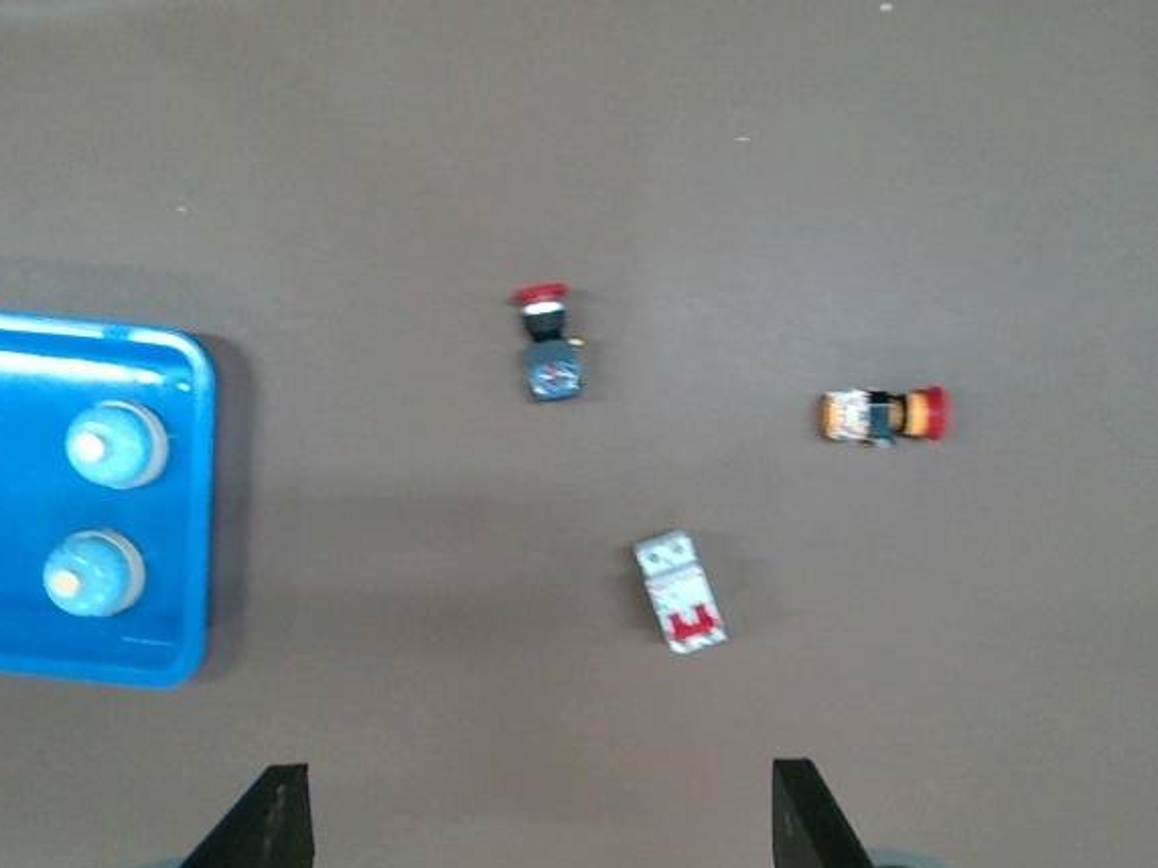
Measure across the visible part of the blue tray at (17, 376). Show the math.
Actual span ≈ 26.0 cm
Opposite edges: (67, 675), (78, 321)
Apparent span = √((78 − 67)² + (675 − 321)²) = 354 px
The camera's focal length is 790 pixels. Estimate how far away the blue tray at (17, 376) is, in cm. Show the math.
Distance from the camera = focal length × actual span ÷ apparent span = 790 × 26.0 ÷ 354 = 58.0 cm
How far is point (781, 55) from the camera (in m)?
0.535
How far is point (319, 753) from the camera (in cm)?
60.6
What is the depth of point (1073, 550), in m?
0.564
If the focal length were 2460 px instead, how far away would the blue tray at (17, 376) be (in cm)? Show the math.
Distance from the camera = focal length × actual span ÷ apparent span = 2460 × 26.0 ÷ 354 = 180.7 cm
